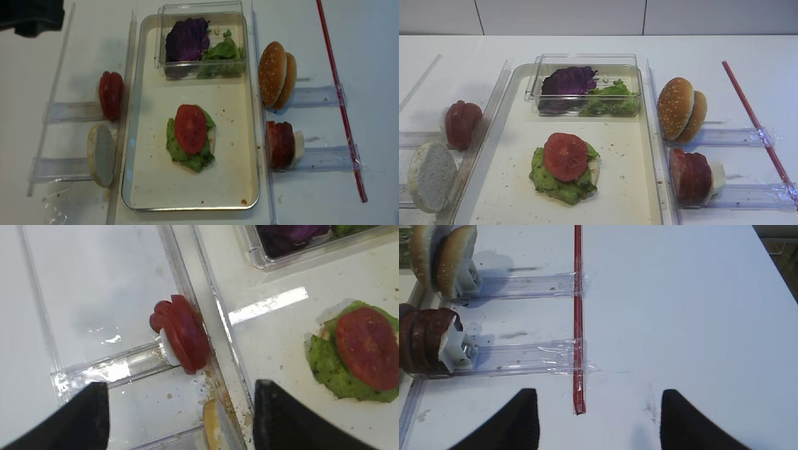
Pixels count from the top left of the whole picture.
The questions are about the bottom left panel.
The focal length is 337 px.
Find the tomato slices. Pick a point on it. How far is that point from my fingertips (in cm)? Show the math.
Where the fingertips would meet: at (182, 403), depth ~ 12.1 cm
Tomato slices: at (182, 334), depth ~ 32.6 cm
Ahead = object depth - fingertip depth = 32.6 - 12.1 = 20.5 cm
Right of the fingertips ~ 0.2 cm
Down from the fingertips ~ -2.0 cm
Total distance = sqrt(ahead**2 + right**2 + down**2) = sqrt(20.5**2 + 0.2**2 + (-2.0)**2) = 20.6 cm
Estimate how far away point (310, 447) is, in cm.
7.5
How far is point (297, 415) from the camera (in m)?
0.090
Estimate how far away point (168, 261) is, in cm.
39.7
